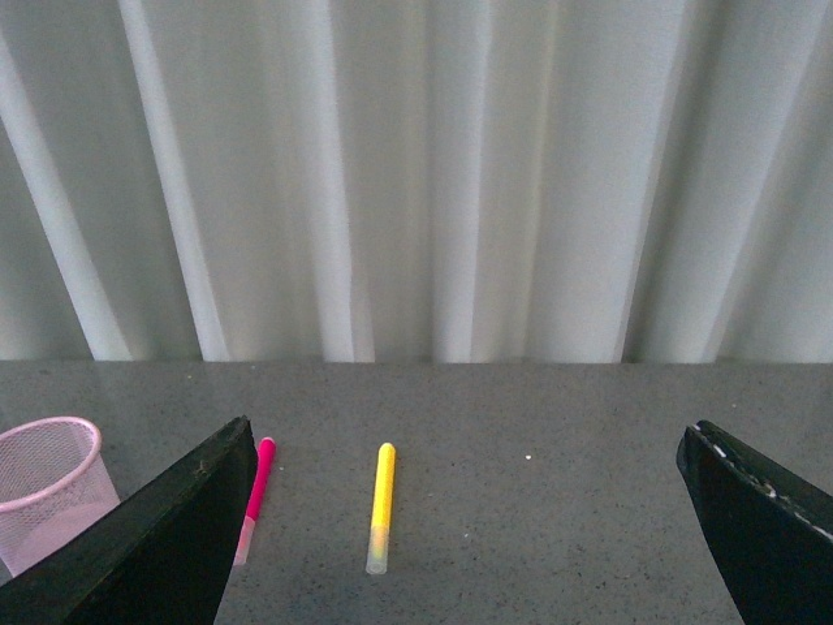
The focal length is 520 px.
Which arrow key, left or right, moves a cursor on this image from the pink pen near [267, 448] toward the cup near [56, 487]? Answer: Left.
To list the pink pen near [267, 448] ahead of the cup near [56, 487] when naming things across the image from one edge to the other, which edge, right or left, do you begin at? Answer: Right.
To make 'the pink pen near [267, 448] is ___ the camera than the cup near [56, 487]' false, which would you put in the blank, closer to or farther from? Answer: Closer to.
